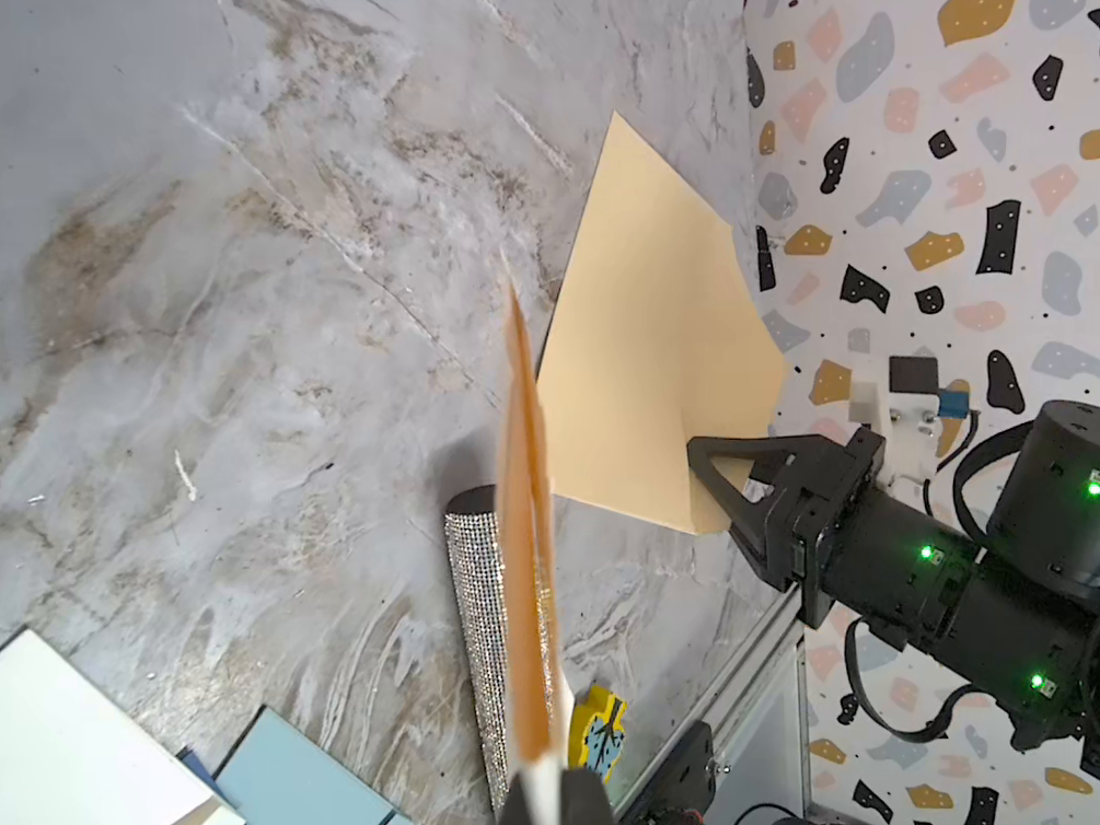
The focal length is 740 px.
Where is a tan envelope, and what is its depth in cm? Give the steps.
Location: (650, 343)
Edge pixels: (621, 512), (710, 207)
Size in pixels = √((710 − 621)² + (512 − 207)²) = 318 px
Real size ≈ 21.6 cm
Depth = focal length × real size / size in pixels = 740 × 21.6 / 318 = 50.3 cm
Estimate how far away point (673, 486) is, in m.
0.517
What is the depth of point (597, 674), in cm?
46.2
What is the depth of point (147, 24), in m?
0.237
